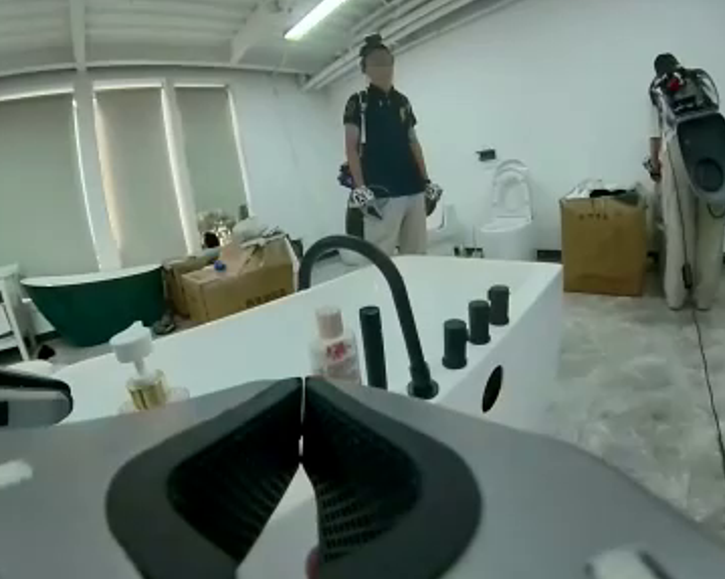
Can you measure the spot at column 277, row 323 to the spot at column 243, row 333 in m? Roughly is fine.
About 0.1 meters.

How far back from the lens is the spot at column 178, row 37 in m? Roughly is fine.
About 1.9 meters.

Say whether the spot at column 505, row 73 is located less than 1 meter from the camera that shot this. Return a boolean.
False

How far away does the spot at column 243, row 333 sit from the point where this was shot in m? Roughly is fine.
About 0.8 meters.

